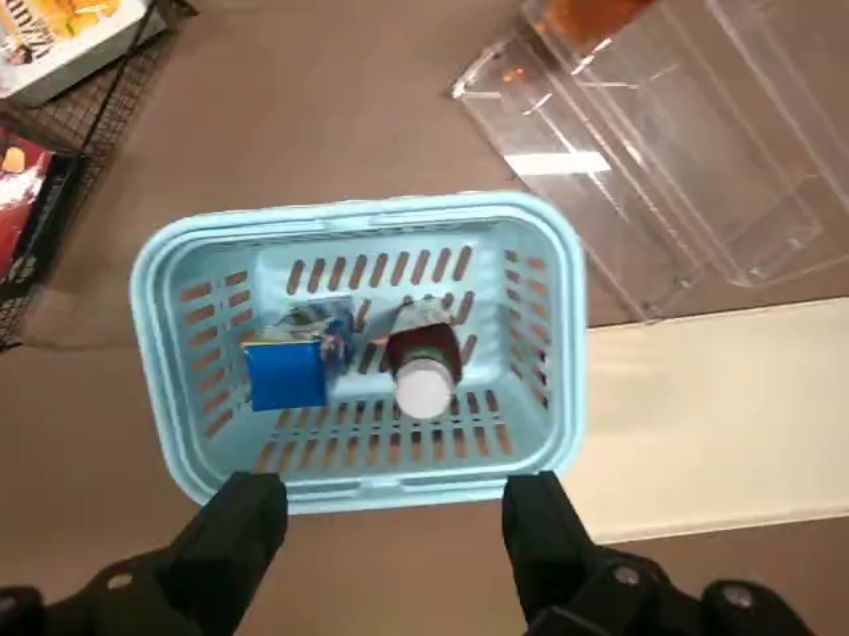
What's the camera depth reading for the basket located at (499, 255) in centimeters?
53 cm
check: width of the basket located at (499, 255) < 23 cm?
no
